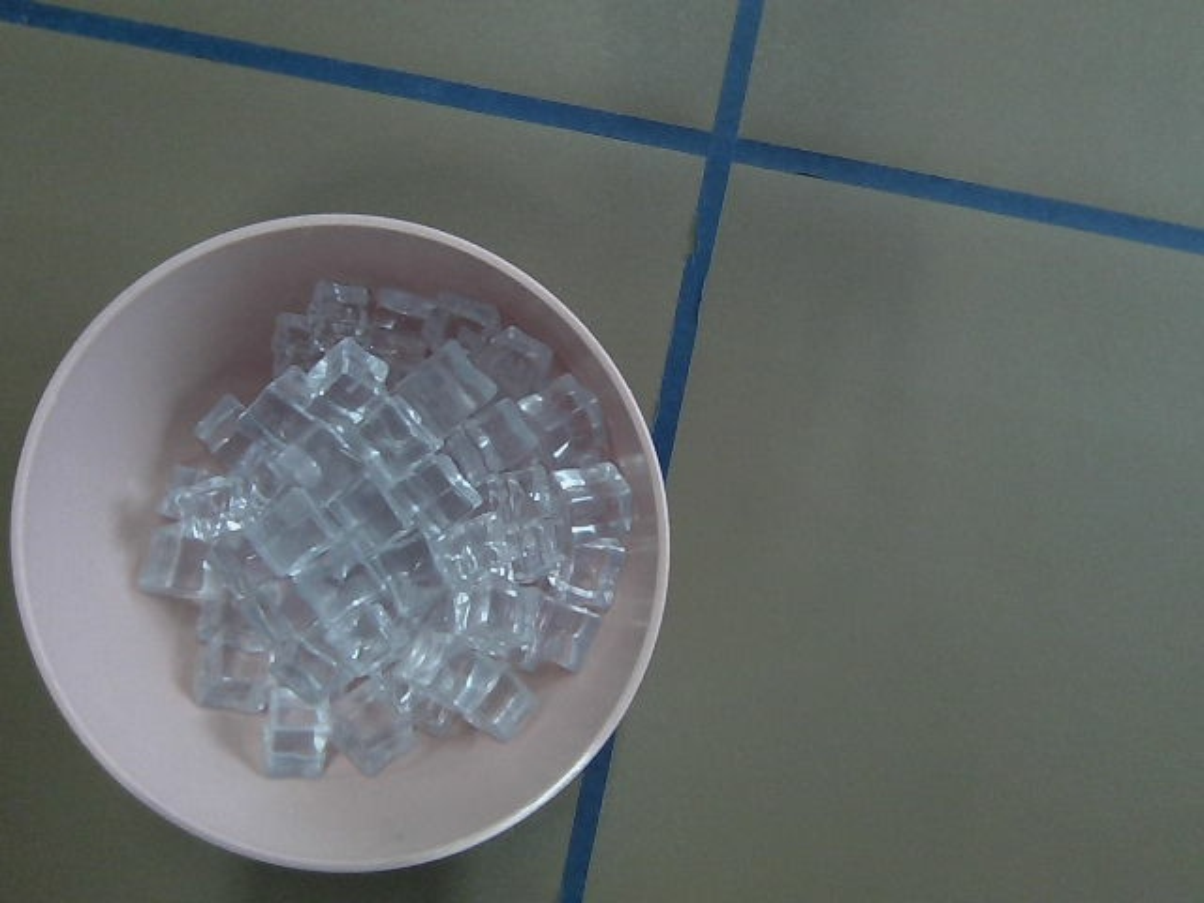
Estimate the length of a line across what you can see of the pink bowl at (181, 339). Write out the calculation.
Real size ~ 20.0 cm
Edge pixels: (12, 542), (668, 542)
Size in pixels = 668 - 12 = 656 px
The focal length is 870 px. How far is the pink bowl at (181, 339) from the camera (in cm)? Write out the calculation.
Depth = focal length * real size / size in pixels = 870 * 20.0 / 656 = 26.5 cm
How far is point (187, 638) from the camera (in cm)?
31.9
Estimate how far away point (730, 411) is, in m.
0.36
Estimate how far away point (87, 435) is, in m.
0.28
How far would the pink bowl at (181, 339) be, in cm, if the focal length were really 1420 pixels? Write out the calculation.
Depth = focal length * real size / size in pixels = 1420 * 20.0 / 656 = 43.3 cm
